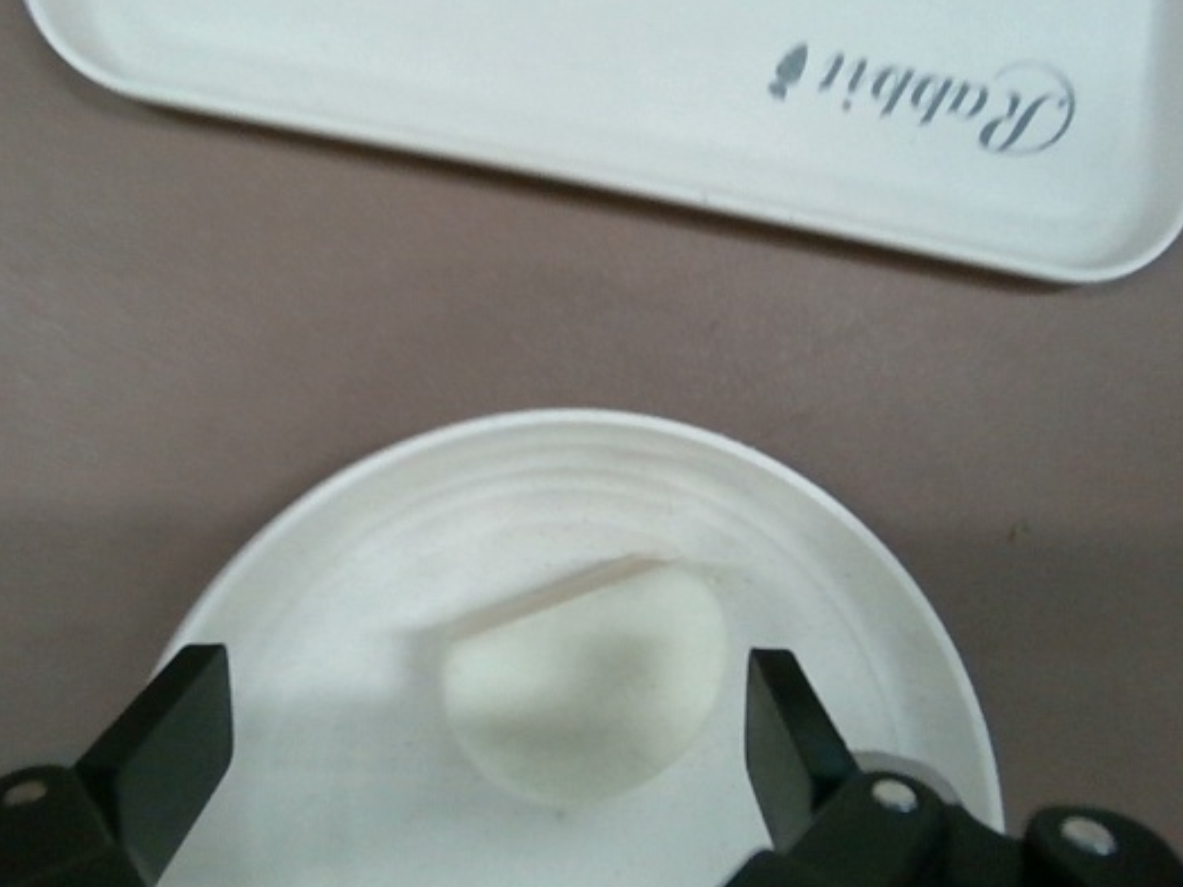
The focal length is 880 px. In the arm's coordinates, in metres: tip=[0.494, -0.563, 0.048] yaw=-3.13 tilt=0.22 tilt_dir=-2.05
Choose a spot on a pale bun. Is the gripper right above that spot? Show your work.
Pale bun: pixel (582, 691)
Going straight down, the gripper lands at: (484, 673)
Offset right in the image ≈ 0.021 m
Offset up in the image ≈ -0.005 m
Image right, in the arm's axes = (cos(yaw), sin(yaw)) = (cos(-3.13), sin(-3.13)) = (-1.000, -0.012)
Image up, in the arm's axes = (-sin(yaw), cos(yaw)) = (0.012, -1.000)
Move = offset right · image right + offset up · image up = 0.021 · (-1.000, -0.012) + (-0.005) · (0.012, -1.000) = (-0.021, 0.005) m
New position = tip + move = (0.494, -0.563) + (-0.021, 0.005) = (0.473, -0.558) m
Length of the move = √((-0.021)² + 0.005²) = 0.022 m
Lined up (within 0.02 m)? 0.022 ≥ 0.02, so no
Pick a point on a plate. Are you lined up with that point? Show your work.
Plate: pixel (313, 612)
Going straight down, the gripper lands at: (484, 673)
Offset right in the image ≈ -0.039 m
Offset up in the image ≈ 0.009 m
Image right, in the arm's axes = (cos(yaw), sin(yaw)) = (cos(-3.13), sin(-3.13)) = (-1.000, -0.012)
Image up, in the arm's axes = (-sin(yaw), cos(yaw)) = (0.012, -1.000)
Move = offset right · image right + offset up · image up = -0.039 · (-1.000, -0.012) + 0.009 · (0.012, -1.000) = (0.039, -0.009) m
New position = tip + move = (0.494, -0.563) + (0.039, -0.009) = (0.533, -0.572) m
Length of the move = √(0.039² + (-0.009)²) = 0.040 m
Lined up (within 0.02 m)? 0.040 ≥ 0.02, so no
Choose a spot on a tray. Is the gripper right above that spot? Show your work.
Tray: pixel (494, 1)
Going straight down, the gripper lands at: (484, 673)
Offset right in the image ≈ 0.005 m
Offset up in the image ≈ 0.164 m
Image right, in the arm's axes = (cos(yaw), sin(yaw)) = (cos(-3.13), sin(-3.13)) = (-1.000, -0.012)
Image up, in the arm's axes = (-sin(yaw), cos(yaw)) = (0.012, -1.000)
Move = offset right · image right + offset up · image up = 0.005 · (-1.000, -0.012) + 0.164 · (0.012, -1.000) = (-0.003, -0.164) m
New position = tip + move = (0.494, -0.563) + (-0.003, -0.164) = (0.491, -0.727) m
Length of the move = √((-0.003)² + (-0.164)²) = 0.164 m
Lined up (within 0.02 m)? 0.164 ≥ 0.02, so no
